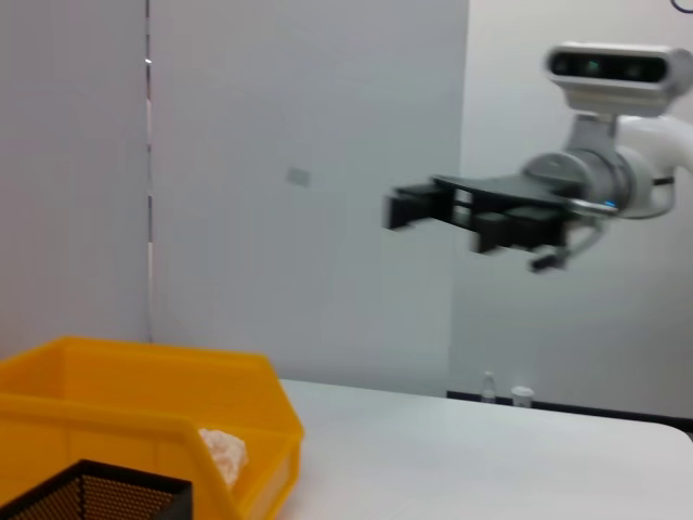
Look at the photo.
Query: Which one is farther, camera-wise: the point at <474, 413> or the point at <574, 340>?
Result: The point at <574, 340>, by depth.
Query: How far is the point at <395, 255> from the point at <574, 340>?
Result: It's about 2.02 metres.
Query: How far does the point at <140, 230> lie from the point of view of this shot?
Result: The camera is 0.85 metres from the point at <140, 230>.
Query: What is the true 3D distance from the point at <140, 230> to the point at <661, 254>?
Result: Roughly 2.20 metres.
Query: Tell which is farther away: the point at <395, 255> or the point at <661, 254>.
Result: The point at <661, 254> lies farther out.
